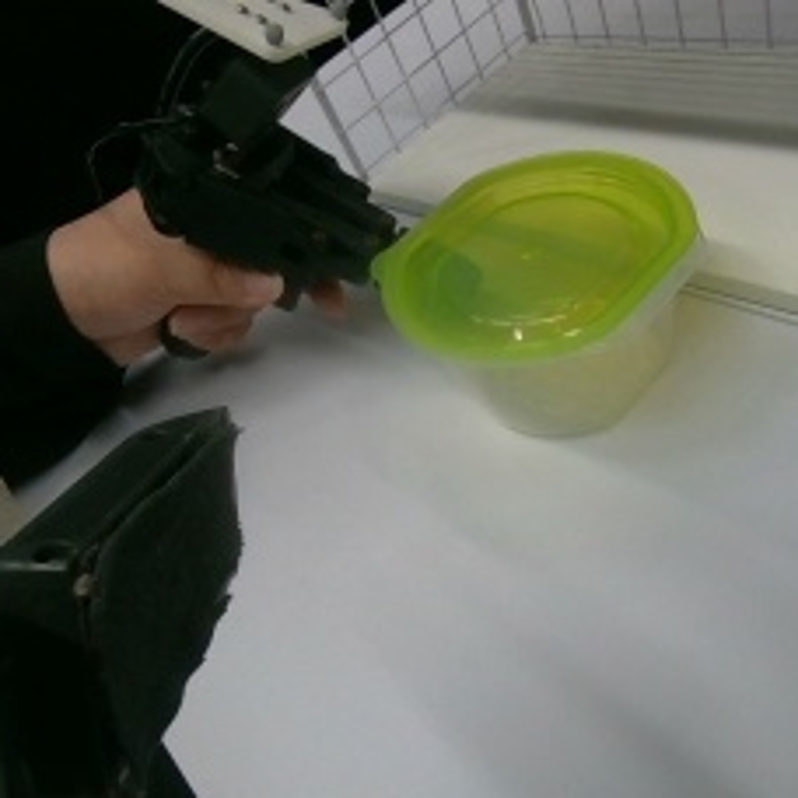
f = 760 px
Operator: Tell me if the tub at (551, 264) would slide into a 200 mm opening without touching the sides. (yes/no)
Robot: yes
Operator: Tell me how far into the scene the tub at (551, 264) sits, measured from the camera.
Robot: 0.252 m
